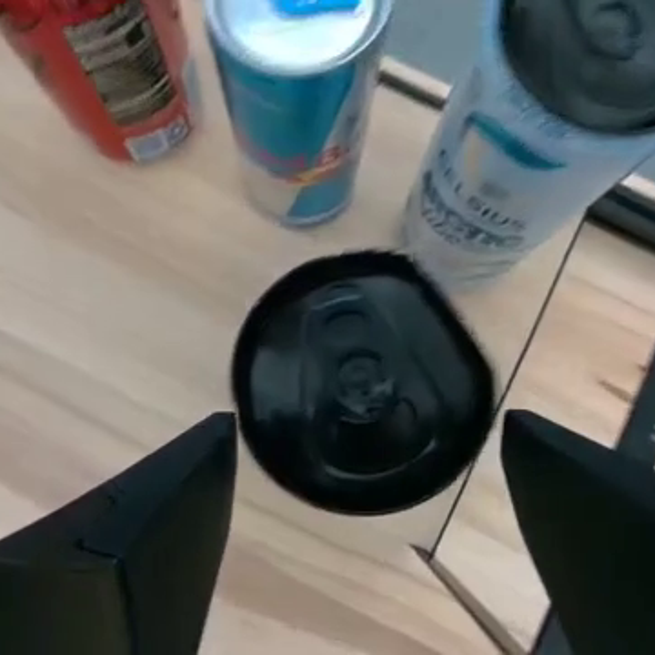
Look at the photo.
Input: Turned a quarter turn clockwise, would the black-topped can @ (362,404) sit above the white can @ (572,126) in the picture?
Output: yes
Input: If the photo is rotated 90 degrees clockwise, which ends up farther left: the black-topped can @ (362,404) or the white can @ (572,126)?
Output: the black-topped can
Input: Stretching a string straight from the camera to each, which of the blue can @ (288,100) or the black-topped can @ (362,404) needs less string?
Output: the black-topped can
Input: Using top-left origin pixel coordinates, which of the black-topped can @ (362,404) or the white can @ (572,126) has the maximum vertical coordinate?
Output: the black-topped can
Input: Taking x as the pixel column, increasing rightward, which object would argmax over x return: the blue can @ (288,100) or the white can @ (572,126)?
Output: the white can
